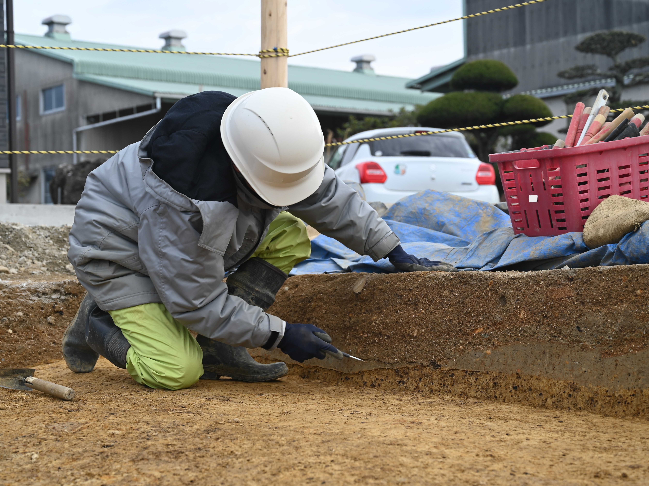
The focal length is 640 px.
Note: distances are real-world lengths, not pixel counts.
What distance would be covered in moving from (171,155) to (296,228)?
73 cm

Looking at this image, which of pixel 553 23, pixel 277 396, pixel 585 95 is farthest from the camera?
pixel 553 23

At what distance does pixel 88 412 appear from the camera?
1.93m

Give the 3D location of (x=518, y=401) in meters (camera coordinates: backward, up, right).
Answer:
(-2.14, -0.53, 0.65)

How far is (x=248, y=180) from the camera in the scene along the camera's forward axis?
6.77ft

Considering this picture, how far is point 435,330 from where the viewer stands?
7.88 ft

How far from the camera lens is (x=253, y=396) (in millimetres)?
2260

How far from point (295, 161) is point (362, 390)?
98cm

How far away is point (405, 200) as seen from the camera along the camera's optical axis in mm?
3549

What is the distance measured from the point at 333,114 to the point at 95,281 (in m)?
12.6

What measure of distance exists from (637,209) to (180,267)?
1579 millimetres

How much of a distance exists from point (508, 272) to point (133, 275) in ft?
4.56

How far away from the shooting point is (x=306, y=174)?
7.00ft

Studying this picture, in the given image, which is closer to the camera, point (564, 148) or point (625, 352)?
point (625, 352)

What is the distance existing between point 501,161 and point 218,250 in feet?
4.09

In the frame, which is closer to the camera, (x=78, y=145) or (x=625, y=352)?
(x=625, y=352)

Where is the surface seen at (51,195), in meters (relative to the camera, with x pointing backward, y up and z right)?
(-12.90, 0.96, -5.53)

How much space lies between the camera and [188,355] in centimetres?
234

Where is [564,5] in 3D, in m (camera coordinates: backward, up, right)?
(-13.45, 5.03, 5.07)

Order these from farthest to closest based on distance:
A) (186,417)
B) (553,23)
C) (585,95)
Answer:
(553,23) → (585,95) → (186,417)

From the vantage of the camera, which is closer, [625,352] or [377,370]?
[625,352]

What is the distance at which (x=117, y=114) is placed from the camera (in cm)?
1456

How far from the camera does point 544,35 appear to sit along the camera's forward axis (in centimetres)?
1373
